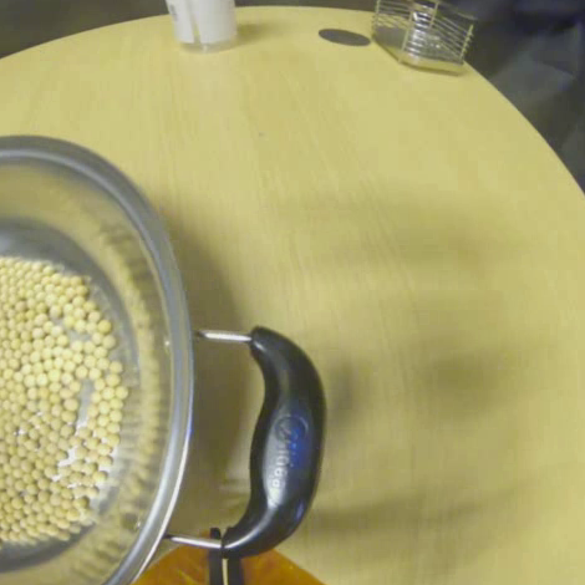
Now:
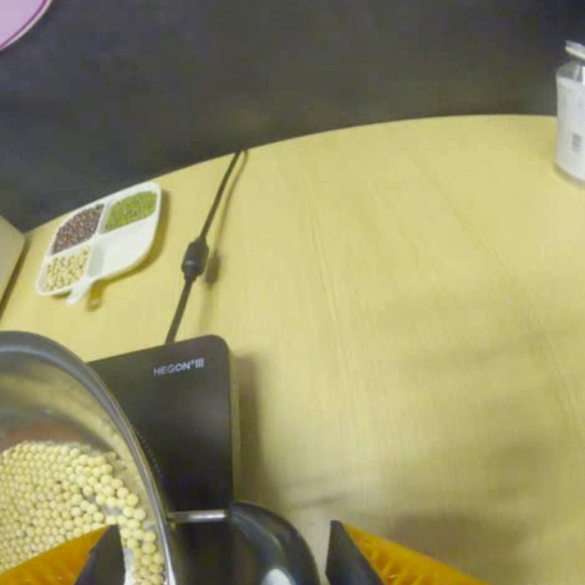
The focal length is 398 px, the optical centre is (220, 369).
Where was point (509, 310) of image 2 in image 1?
[435, 161]
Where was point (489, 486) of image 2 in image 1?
[434, 279]
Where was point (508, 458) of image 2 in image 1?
[446, 261]
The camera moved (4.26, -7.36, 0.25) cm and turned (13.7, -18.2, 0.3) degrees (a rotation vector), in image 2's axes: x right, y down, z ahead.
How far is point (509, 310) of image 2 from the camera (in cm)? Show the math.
In image 1: (435, 161)
Lens distortion: too large to triangulate
Estimated depth ≈ 17.5 cm
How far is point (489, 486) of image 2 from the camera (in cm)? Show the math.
In image 1: (434, 279)
Lens distortion: too large to triangulate
Estimated depth ≈ 14.3 cm
